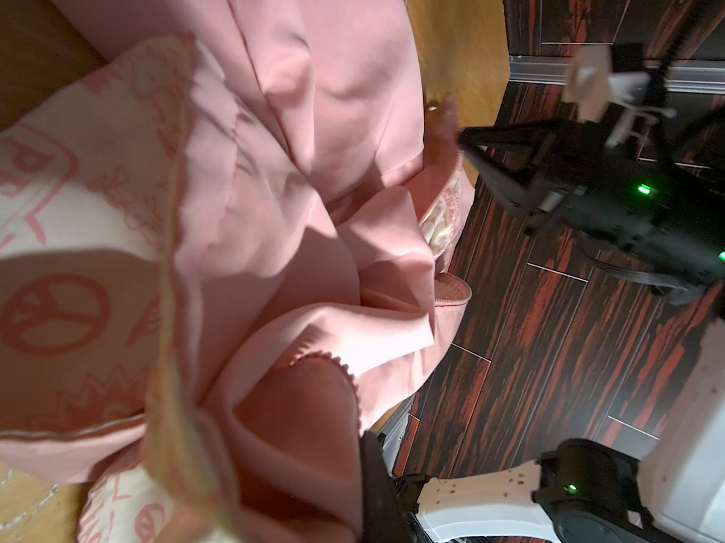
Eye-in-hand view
pixel (607, 428) distance from lens ... 62.3cm
depth of pixel (62, 128) ... 9.3cm
pixel (703, 251) vs pixel (674, 35) closest ... pixel (703, 251)
